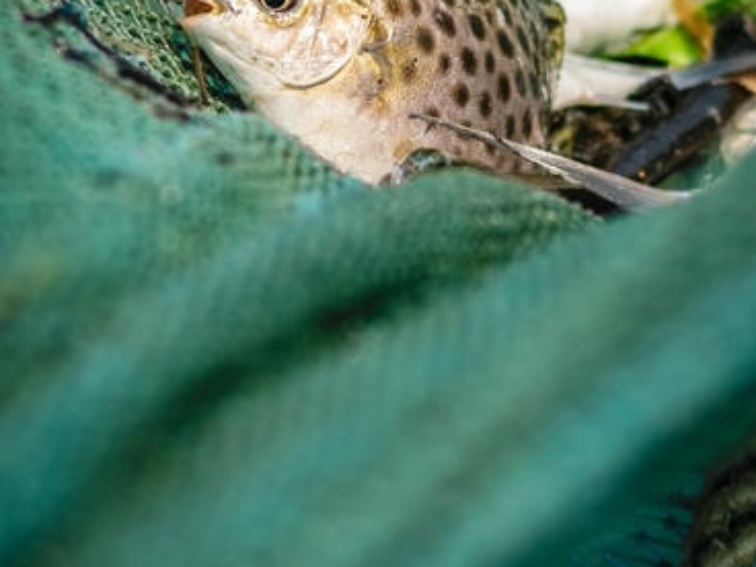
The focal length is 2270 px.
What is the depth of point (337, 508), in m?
0.35
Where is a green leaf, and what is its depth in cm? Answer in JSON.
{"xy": [736, 1], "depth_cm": 65.2}
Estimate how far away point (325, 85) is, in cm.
48.8
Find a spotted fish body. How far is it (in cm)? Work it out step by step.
Location: (389, 17)
Edge pixels: (187, 1), (561, 33)
Apparent size = sqrt((561 - 187)**2 + (33 - 1)**2) = 375 px
Real size ~ 8.3 cm
Depth = focal length * real size / apparent size = 2270 * 8.3 / 375 = 50.2 cm
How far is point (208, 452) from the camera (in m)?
0.36
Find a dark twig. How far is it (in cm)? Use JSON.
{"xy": [68, 13], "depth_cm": 46.0}
